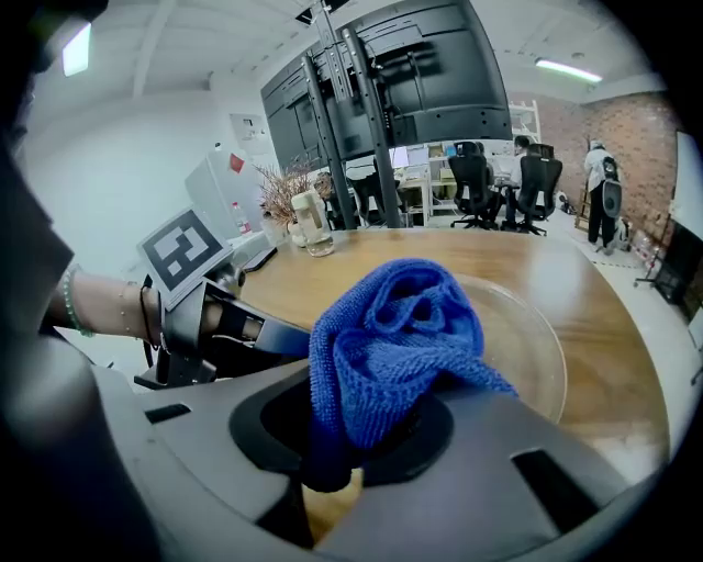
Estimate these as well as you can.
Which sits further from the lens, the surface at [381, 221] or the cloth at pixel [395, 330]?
The surface at [381, 221]
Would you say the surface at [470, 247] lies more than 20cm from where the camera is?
Yes
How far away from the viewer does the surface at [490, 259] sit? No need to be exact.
25cm
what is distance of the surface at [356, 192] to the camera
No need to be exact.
188cm
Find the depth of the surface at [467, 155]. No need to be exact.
132cm
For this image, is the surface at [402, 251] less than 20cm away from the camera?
No
